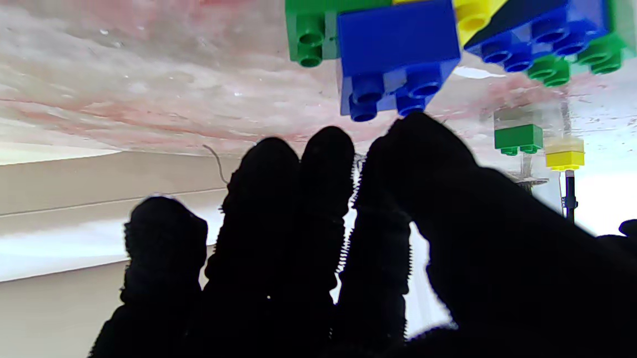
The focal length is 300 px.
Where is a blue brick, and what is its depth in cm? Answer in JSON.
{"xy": [399, 48], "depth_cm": 8.5}
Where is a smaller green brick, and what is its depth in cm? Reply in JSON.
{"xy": [517, 139], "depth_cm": 29.5}
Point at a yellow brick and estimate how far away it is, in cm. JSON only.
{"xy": [567, 160], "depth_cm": 40.4}
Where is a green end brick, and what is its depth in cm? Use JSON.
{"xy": [317, 39], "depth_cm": 9.9}
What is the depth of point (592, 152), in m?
0.407
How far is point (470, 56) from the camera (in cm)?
16.0
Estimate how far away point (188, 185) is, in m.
0.422
